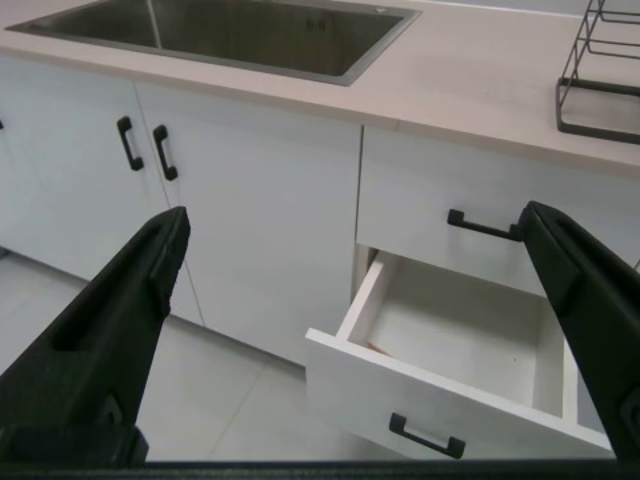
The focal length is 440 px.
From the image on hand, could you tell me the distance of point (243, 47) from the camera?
3.358ft

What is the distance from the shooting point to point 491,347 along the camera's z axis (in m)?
0.754

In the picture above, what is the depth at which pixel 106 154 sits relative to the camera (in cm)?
82.0

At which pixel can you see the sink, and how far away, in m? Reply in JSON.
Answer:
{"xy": [222, 32], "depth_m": 1.026}

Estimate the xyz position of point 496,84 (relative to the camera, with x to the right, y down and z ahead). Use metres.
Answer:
(0.251, -0.220, 0.615)

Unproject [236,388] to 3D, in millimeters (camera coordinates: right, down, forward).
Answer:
(-200, 361, 1049)

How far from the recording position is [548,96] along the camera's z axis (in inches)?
22.95

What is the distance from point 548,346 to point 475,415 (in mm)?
245

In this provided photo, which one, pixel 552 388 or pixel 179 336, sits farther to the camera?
pixel 179 336

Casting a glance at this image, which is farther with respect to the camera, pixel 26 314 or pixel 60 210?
pixel 26 314

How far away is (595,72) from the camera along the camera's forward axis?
663 millimetres

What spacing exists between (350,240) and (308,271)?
0.123 meters

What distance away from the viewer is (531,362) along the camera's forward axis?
2.400 ft

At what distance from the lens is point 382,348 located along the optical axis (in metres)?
0.751

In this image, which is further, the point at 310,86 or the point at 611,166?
the point at 310,86

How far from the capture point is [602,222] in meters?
0.518

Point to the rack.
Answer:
(628,80)

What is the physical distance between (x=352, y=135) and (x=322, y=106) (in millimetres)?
57

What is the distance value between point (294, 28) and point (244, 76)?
1.304 feet
